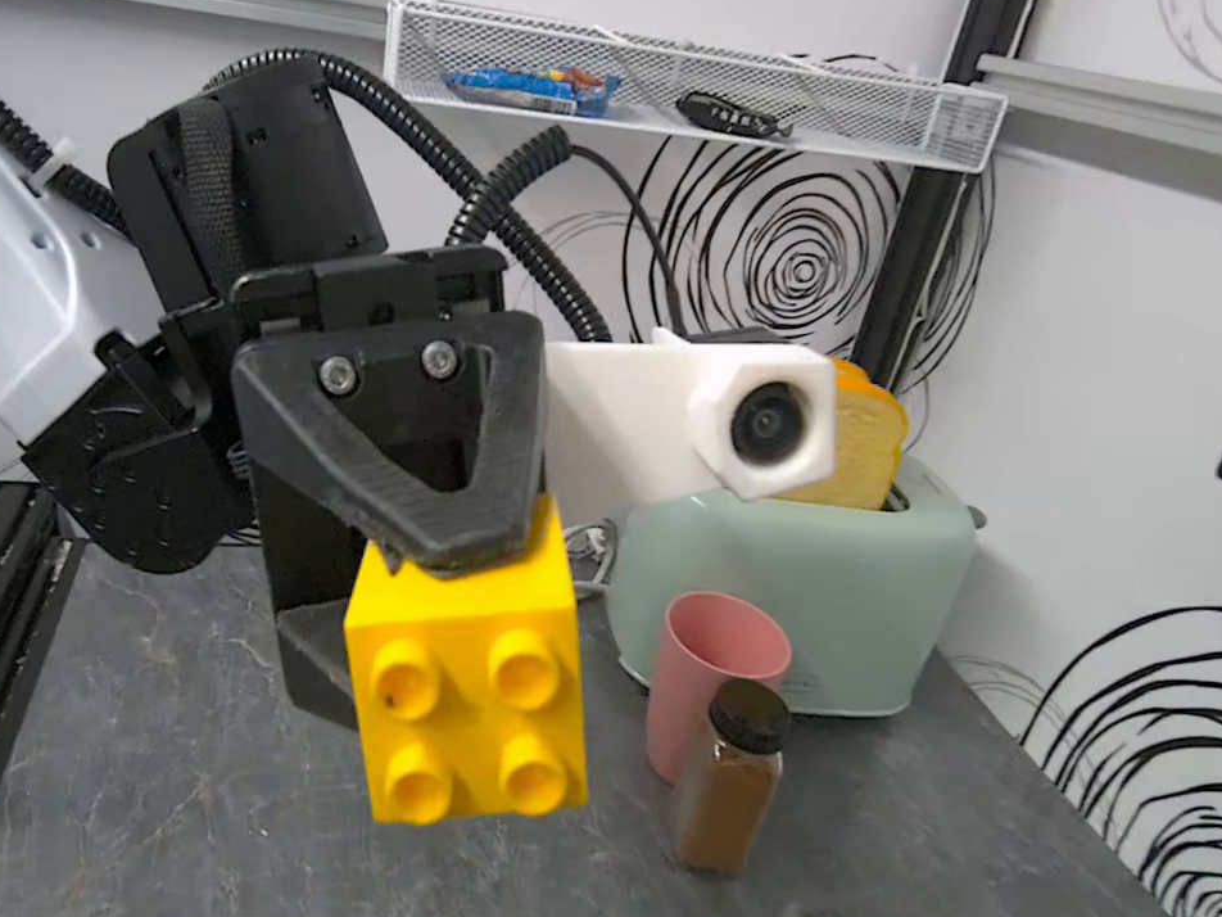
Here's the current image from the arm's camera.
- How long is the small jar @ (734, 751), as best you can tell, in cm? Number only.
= 11.3
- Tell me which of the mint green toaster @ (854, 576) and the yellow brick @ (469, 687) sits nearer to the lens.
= yellow brick
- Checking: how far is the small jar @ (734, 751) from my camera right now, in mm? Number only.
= 474
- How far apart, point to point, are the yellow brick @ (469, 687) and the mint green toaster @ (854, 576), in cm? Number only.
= 51.4
